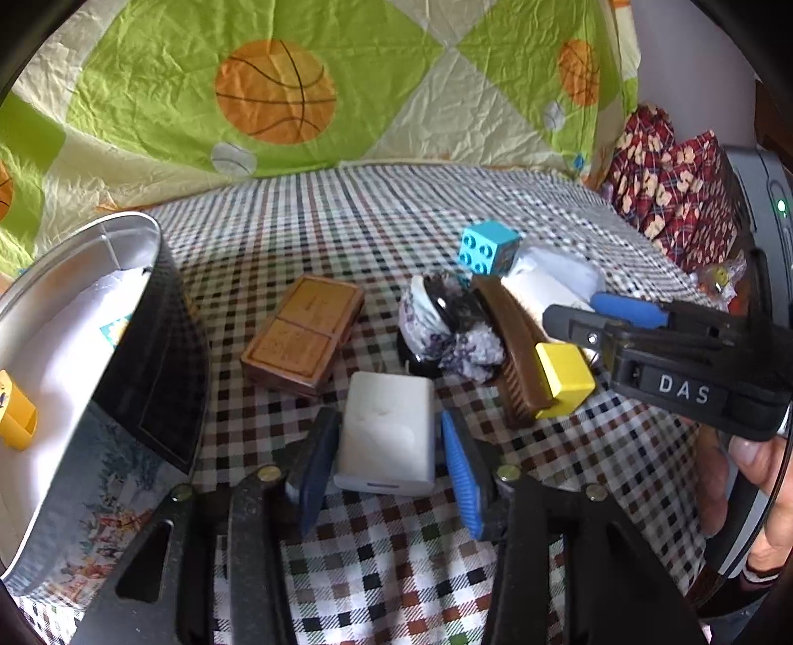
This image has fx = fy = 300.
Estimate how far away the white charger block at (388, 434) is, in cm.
11.3
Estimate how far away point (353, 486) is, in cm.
10.5
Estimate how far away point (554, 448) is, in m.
0.126
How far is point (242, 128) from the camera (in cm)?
28.3
